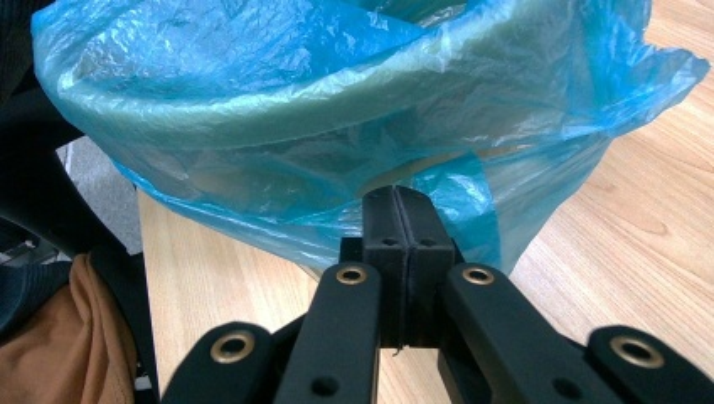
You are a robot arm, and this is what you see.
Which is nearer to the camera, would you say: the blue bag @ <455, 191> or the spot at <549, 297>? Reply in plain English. The blue bag @ <455, 191> is closer to the camera.
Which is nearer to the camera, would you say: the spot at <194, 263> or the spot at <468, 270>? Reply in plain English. The spot at <468, 270> is closer to the camera.
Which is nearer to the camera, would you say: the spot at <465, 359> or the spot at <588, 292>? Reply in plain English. The spot at <465, 359> is closer to the camera.
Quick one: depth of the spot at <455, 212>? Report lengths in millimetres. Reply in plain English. About 95mm from the camera.
